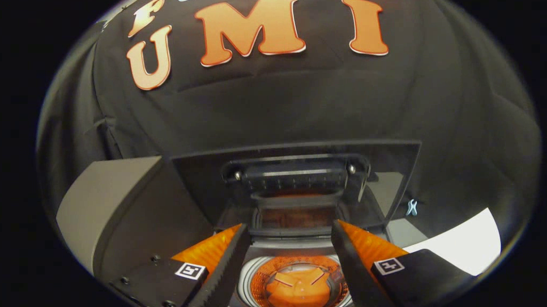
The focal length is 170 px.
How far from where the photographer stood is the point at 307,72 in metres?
0.53

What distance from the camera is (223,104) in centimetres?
61.7

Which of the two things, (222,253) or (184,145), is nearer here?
(222,253)

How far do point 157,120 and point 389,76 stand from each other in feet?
3.34

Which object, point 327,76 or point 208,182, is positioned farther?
point 327,76

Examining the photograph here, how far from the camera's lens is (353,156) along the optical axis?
0.709 feet

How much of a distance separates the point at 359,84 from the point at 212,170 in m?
0.58

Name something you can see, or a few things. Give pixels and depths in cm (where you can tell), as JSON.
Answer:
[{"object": "small light clip", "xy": [411, 207], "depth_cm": 85.5}, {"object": "grey slanted panel", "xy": [108, 203]}, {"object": "white sheet", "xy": [462, 246]}, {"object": "round drum", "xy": [262, 279]}, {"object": "orange garment", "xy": [297, 292]}]

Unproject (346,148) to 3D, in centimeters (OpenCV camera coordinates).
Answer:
(9.3, -0.8, 21.2)

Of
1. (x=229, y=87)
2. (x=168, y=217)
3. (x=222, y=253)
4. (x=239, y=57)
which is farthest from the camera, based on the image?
(x=229, y=87)

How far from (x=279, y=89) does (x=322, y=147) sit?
43.3 centimetres

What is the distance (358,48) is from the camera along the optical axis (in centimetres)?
44.5

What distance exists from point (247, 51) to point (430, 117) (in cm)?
83.8

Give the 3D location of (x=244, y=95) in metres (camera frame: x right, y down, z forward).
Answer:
(-0.106, -0.240, 0.591)

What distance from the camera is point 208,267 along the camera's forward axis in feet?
0.25

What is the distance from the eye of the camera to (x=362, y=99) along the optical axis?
561 millimetres

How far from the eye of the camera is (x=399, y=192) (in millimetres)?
240

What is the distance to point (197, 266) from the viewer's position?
6.9 cm
